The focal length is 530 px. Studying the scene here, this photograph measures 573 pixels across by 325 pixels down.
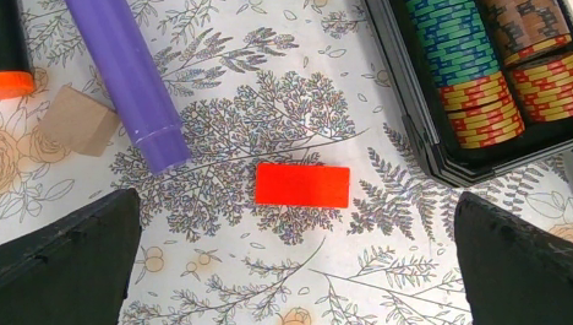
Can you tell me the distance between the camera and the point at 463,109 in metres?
0.284

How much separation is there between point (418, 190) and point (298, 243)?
0.263 ft

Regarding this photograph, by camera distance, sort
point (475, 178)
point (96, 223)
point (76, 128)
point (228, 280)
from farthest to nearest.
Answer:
point (228, 280) → point (76, 128) → point (475, 178) → point (96, 223)

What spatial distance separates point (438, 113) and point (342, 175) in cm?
6.5

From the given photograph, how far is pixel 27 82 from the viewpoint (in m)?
0.312

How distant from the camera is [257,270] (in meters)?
0.322

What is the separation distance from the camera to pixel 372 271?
0.321 metres

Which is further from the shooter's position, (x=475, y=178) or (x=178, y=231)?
(x=178, y=231)

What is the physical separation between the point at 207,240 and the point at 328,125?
0.334ft

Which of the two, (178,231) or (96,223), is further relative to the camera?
(178,231)

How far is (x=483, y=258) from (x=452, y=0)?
20.0cm

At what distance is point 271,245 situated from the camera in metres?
0.322

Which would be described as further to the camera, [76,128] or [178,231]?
[178,231]

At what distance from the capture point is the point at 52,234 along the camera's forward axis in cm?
10.8

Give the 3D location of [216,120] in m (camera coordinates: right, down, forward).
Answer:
(-0.043, -0.026, 0.327)

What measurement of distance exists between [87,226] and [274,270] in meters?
0.216

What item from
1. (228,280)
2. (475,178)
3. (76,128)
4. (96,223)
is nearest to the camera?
(96,223)

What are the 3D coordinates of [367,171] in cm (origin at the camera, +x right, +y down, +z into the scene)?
(5.0, 0.5, 32.4)

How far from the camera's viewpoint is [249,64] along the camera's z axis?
1.077 feet

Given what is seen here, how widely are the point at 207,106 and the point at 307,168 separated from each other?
0.075 meters

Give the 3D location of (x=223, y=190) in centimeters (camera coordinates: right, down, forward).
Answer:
(-3.8, 1.7, 32.4)

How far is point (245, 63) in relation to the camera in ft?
1.077

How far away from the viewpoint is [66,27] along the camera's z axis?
33.0cm
